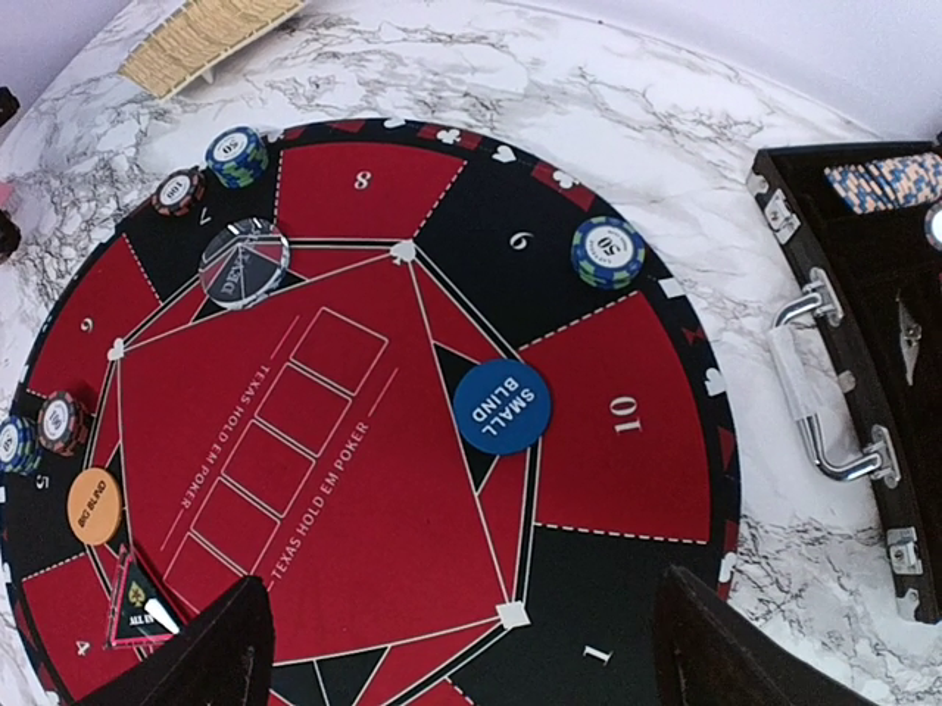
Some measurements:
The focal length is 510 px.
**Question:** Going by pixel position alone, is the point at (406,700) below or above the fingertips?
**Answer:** below

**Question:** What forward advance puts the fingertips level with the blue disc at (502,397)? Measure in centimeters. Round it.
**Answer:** about 15 centimeters

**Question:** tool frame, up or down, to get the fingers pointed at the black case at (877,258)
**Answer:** up

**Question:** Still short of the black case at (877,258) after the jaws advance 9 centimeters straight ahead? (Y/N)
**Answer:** Y

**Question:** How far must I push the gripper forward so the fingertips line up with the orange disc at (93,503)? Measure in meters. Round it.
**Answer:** about 0.12 meters

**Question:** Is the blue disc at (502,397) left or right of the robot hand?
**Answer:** right

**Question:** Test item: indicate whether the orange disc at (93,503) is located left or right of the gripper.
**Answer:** left

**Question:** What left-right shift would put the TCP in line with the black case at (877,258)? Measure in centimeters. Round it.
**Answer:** right by 27 centimeters

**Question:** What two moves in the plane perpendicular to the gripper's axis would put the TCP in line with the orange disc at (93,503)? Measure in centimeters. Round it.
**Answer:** left by 22 centimeters and down by 11 centimeters

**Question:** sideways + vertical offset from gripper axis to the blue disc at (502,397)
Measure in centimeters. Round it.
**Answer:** right by 2 centimeters and down by 4 centimeters

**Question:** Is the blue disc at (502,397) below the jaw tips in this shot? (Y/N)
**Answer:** N

